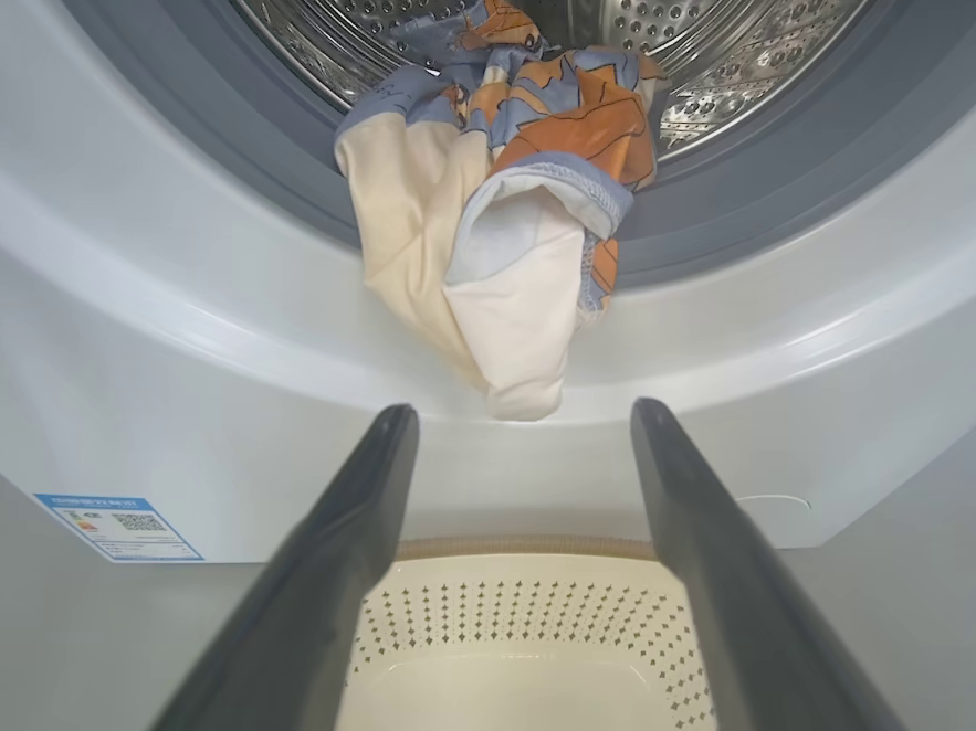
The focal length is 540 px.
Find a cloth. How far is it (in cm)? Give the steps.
Pixel: (492, 149)
Edges: (336, 139), (617, 255)
Apparent size = sqrt((617 - 336)^2 + (255 - 139)^2) = 304 px
True size ≈ 11.8 cm
Depth = focal length * true size / apparent size = 540 * 11.8 / 304 = 21.0 cm
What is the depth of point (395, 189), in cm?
20.1
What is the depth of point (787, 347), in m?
0.266
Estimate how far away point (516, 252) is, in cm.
19.8
